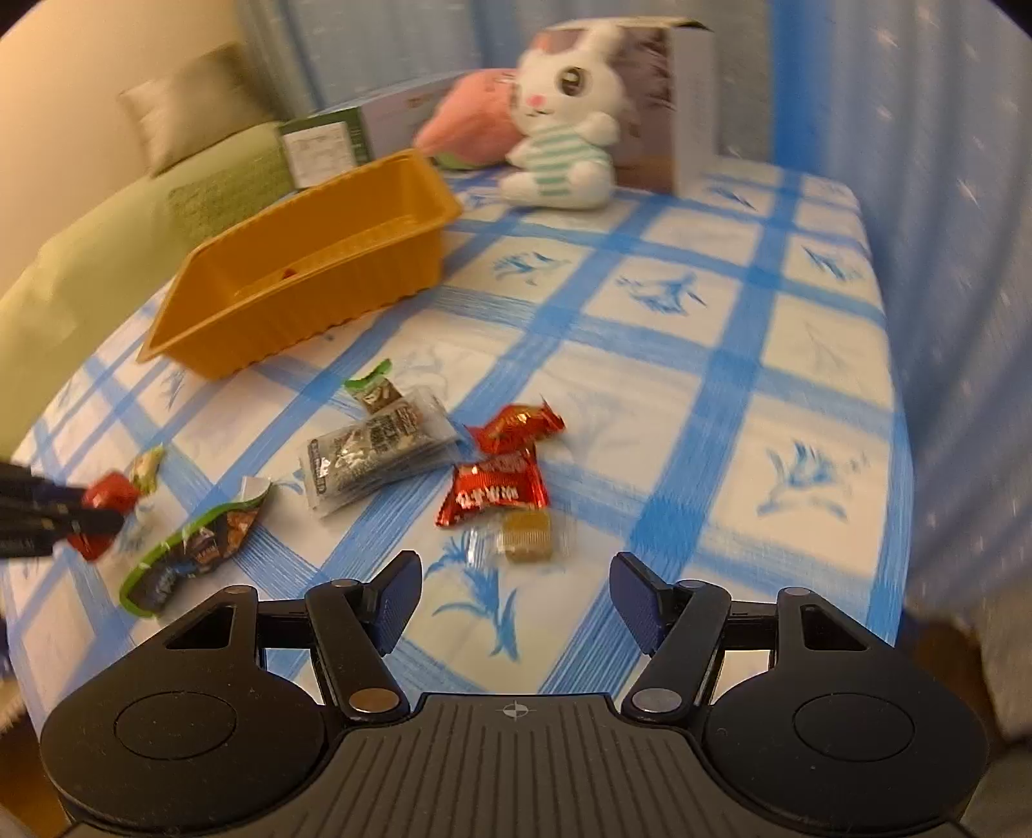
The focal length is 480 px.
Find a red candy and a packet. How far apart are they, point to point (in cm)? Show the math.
Red candy: pixel (507, 478), depth ≈ 22.3 cm
Packet: pixel (410, 438), depth ≈ 23.8 cm
Difference across the image ≈ 5.2 cm
Depth difference = 23.8 − 22.3 = 1.5 cm
Straight-line distance = √(difference across the image² + depth difference²) = √(5.2² + 1.5²) = 5.4 cm
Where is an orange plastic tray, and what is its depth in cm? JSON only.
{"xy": [360, 260], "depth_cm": 30.3}
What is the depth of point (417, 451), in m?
0.238
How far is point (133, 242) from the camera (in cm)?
99.0
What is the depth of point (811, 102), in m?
0.401
